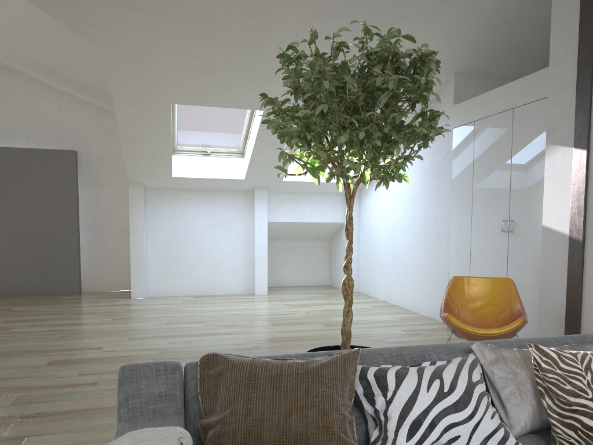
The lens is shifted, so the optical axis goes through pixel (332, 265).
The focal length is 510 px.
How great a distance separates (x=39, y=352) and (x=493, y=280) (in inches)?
158

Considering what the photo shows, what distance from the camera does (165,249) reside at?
793cm

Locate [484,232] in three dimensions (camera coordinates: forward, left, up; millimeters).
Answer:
(5275, -1563, 340)

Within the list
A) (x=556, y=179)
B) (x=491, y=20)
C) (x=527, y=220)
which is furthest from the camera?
(x=491, y=20)

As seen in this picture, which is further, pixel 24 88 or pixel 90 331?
pixel 24 88

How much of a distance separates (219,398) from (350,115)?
1.30 metres

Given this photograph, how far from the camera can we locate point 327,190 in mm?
8488

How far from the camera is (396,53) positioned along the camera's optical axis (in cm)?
210

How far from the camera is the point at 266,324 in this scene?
19.2ft

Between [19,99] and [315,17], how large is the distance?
5642 millimetres

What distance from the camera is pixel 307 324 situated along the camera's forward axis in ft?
19.4

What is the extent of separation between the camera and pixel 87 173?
828cm

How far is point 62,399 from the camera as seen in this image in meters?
3.35

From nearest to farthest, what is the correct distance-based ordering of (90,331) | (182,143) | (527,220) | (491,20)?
1. (527,220)
2. (491,20)
3. (90,331)
4. (182,143)

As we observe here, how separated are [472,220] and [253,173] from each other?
354 centimetres

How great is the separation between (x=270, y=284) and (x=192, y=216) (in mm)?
2008

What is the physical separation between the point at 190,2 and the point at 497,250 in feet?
11.8

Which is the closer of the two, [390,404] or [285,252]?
[390,404]

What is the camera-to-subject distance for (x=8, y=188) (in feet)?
25.3

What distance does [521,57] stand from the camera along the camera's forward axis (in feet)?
18.4

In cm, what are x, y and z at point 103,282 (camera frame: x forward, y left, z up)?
(849, 377, -29)

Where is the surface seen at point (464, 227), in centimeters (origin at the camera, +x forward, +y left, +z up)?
(563, -145, 41)

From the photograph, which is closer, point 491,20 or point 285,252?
point 491,20
